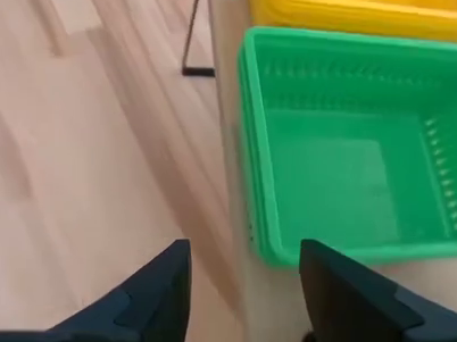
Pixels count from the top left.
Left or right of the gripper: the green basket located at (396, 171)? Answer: right
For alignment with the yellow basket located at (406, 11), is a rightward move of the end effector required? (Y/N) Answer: Y
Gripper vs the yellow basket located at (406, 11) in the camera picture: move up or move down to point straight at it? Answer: up
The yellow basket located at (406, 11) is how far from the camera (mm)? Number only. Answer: 204
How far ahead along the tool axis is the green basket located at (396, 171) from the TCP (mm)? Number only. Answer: 143
